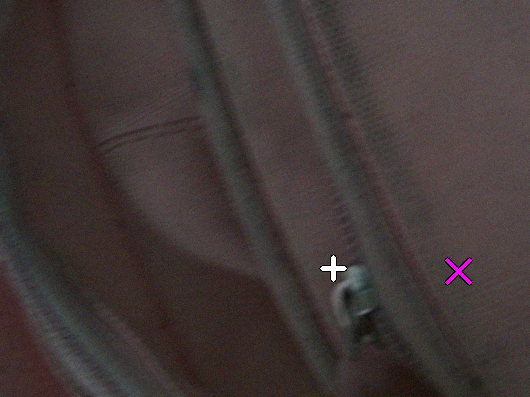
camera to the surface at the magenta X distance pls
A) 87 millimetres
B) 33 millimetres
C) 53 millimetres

A

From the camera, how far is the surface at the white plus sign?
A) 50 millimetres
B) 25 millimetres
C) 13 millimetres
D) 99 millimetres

D

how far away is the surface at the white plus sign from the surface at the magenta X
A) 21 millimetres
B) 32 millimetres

A

